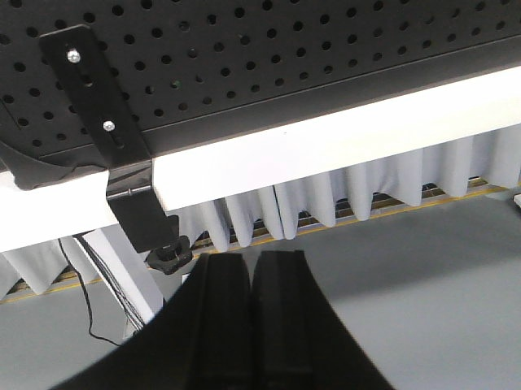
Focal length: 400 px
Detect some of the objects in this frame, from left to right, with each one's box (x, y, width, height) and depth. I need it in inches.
- black perforated metal panel: [0, 0, 521, 158]; 9.7 in
- black metal bracket: [40, 25, 151, 246]; 9.1 in

